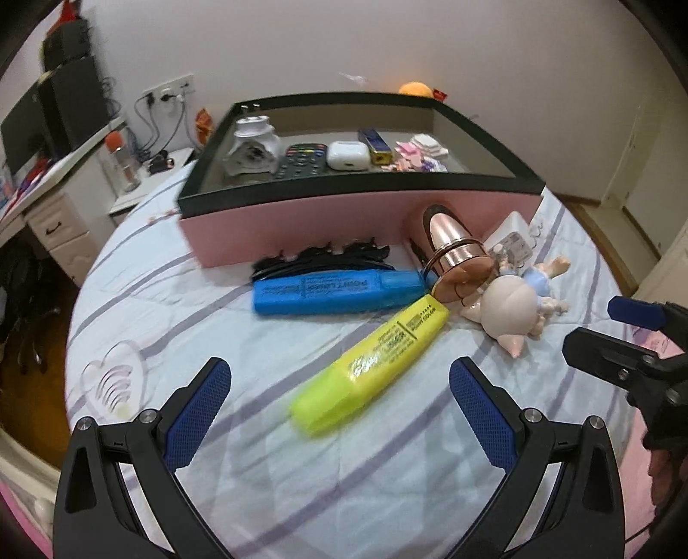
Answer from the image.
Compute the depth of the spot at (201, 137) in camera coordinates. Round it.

34 in

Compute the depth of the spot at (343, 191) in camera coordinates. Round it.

6 in

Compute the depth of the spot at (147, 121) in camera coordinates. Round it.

30 in

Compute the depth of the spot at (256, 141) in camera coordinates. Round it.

9 in

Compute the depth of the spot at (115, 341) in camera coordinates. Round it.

5 in

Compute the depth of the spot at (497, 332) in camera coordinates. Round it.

5 in

